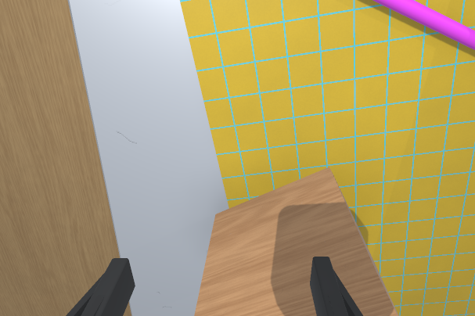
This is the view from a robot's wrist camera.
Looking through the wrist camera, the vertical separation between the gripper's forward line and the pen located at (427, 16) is 3.1 in up.
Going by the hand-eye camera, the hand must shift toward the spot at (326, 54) up.
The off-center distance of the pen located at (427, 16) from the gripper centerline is 3.8 in to the right.
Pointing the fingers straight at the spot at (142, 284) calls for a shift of 3.1 in to the left and 4.8 in down.
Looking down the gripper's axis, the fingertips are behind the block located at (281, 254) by 1.3 in.
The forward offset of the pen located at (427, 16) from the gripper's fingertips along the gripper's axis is 3.0 in.
